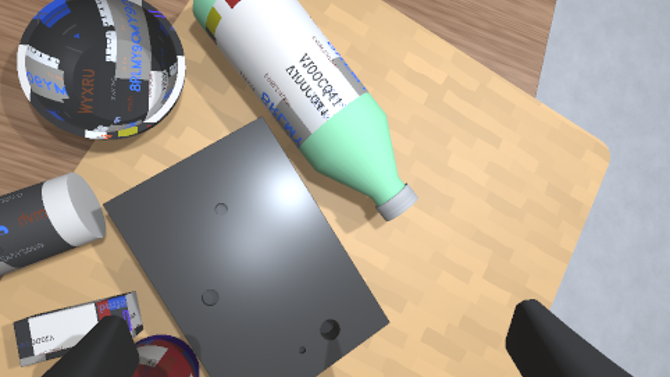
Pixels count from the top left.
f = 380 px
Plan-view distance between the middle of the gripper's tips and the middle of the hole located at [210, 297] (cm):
4.7
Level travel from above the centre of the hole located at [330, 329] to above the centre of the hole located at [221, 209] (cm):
11.1
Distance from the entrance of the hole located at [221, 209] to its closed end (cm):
0.6
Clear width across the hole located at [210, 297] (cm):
1.1
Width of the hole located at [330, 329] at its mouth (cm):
1.4
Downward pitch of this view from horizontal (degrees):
76
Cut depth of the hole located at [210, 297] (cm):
0.7
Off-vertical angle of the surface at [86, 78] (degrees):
90
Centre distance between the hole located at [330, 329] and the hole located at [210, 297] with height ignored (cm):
8.4
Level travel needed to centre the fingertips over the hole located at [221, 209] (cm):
5.7
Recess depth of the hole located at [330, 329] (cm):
2.1
